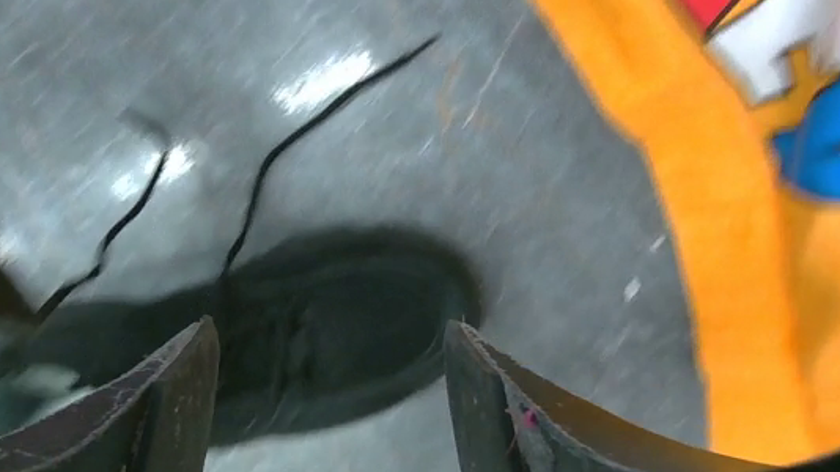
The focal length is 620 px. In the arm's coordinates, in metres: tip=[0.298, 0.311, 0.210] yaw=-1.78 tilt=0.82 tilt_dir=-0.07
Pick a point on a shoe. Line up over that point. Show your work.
Shoe: pixel (332, 321)
Going straight down, the gripper lands at: (376, 281)
Error right in the picture ≈ -0.018 m
Error up in the picture ≈ -0.016 m
Picture right, in the arm's axes = (cos(yaw), sin(yaw)) = (cos(-1.78), sin(-1.78)) = (-0.208, -0.978)
Picture up, in the arm's axes = (-sin(yaw), cos(yaw)) = (0.978, -0.208)
Move = error right × picture right + error up × picture up = -0.018 × (-0.208, -0.978) + (-0.016) × (0.978, -0.208) = (-0.012, 0.021) m
Goal = tip + move = (0.298, 0.311) + (-0.012, 0.021) = (0.286, 0.332) m
Distance to move = √((-0.012)² + 0.021²) = 0.024 m
Lined up to begin with (within 0.02 m)? 0.024 ≥ 0.02, so no
